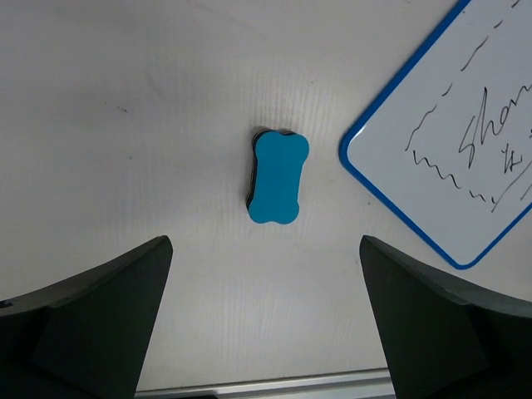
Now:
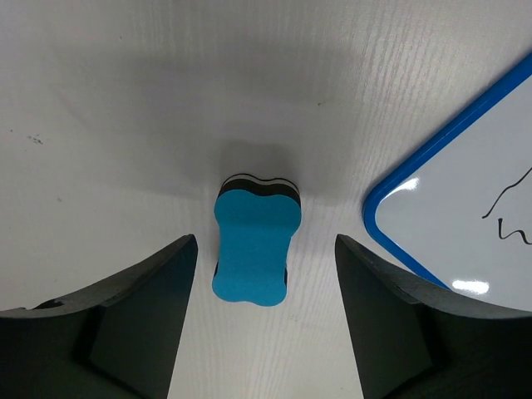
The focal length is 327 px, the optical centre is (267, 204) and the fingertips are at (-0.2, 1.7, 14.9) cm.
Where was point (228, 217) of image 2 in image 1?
[263, 152]
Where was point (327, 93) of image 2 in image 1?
[315, 74]
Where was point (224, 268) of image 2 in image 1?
[258, 194]
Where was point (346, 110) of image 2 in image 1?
[327, 85]
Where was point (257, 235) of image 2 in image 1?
[281, 164]
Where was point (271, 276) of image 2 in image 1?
[289, 197]
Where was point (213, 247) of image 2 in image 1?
[242, 190]
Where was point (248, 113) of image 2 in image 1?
[271, 89]
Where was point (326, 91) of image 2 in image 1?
[314, 72]
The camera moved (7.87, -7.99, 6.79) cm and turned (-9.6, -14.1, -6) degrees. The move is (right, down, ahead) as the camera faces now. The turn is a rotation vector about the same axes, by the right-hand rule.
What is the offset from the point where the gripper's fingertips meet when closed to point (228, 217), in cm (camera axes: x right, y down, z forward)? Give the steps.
Same point in image 1: (263, 152)
Lens distortion: small
Without the rotation = (263, 152) rotated by (9.6, 14.1, 6) degrees = (356, 95)
Shift in x = 356 - 228 = 128 px
Pixels from centre = 356 - 267 = 89 px
Depth = (focal length × move right - pixels from centre × move ahead) / shift = (327 × 7.87 - 89 × 6.79) / 128 = (2573.49 - 604.31) / 128 = 1969.18 / 128 = 15.4 cm
Right of the camera = (x - centre x) × depth / focal length = (228 - 267) × 15.4 / 327 = -1.8 cm
Down from the camera = (y - centre y) × depth / focal length = (217 - 204) × 15.4 / 327 = 0.6 cm
From the fingertips = (right, down, depth) - fingertips = (-1.8, 0.6, 15.4) - (-0.2, 1.7, 14.9) = (-1.6, -1.1, 0.5) cm
Would closing now pinch that exact spot? maybe
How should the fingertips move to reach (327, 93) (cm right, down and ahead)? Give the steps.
Same point in image 1: (315, 74)
Lens distortion: small
Without the rotation = (315, 74) rotated by (9.6, 14.1, 6) degrees = (430, 3)
Shift in x = 430 - 327 = 103 px
Pixels from centre = 430 - 267 = 163 px
Depth = (focal length × move right - pixels from centre × move ahead) / shift = (327 × 7.87 - 163 × 6.79) / 103 = (2573.49 - 1106.77) / 103 = 1466.72 / 103 = 14.2 cm
Right of the camera = (x - centre x) × depth / focal length = (327 - 267) × 14.2 / 327 = 2.6 cm
Down from the camera = (y - centre y) × depth / focal length = (93 - 204) × 14.2 / 327 = -4.8 cm
From the fingertips = (right, down, depth) - fingertips = (2.6, -4.8, 14.2) - (-0.2, 1.7, 14.9) = (2.8, -6.5, -0.7) cm
Would closing now pinch that exact spot? no
